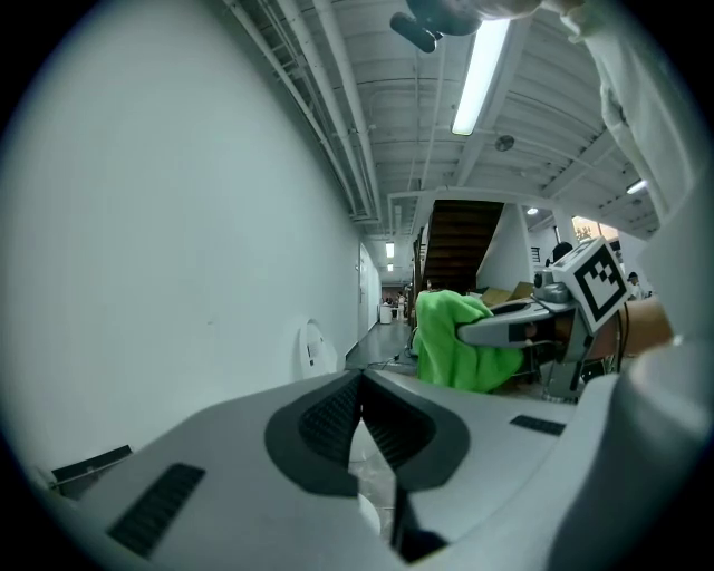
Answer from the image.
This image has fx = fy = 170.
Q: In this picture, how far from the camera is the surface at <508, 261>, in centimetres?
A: Maybe 226.7 centimetres.
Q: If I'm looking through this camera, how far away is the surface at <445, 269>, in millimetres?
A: The camera is 3176 millimetres from the surface at <445, 269>.
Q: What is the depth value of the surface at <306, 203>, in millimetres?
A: 1245 millimetres, roughly.
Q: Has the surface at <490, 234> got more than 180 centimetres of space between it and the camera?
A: Yes.
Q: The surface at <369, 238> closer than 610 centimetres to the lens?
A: Yes.
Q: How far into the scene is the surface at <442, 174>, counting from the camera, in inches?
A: The depth is 74.0 inches.
